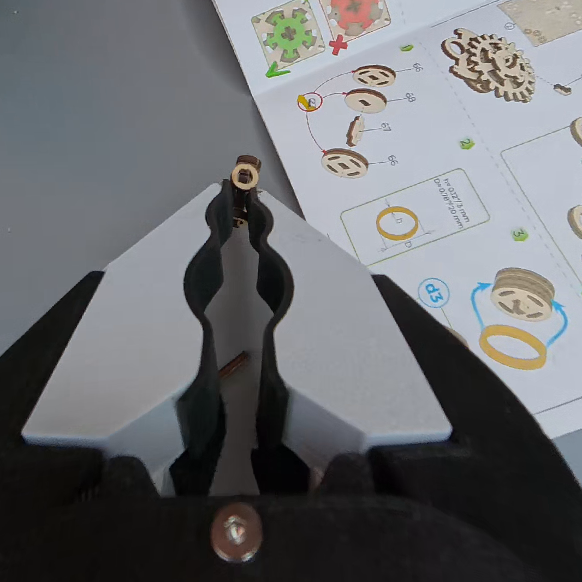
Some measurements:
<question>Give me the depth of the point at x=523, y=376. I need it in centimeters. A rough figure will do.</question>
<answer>about 15 cm</answer>
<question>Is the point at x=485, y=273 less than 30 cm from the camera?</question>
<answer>yes</answer>
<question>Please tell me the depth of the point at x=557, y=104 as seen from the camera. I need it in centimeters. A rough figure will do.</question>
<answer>about 16 cm</answer>
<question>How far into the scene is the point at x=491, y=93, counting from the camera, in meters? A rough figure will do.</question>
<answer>about 0.17 m</answer>
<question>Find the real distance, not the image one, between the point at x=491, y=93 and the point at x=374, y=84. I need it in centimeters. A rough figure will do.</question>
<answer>about 4 cm</answer>
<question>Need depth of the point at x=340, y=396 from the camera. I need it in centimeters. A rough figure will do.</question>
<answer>about 7 cm</answer>
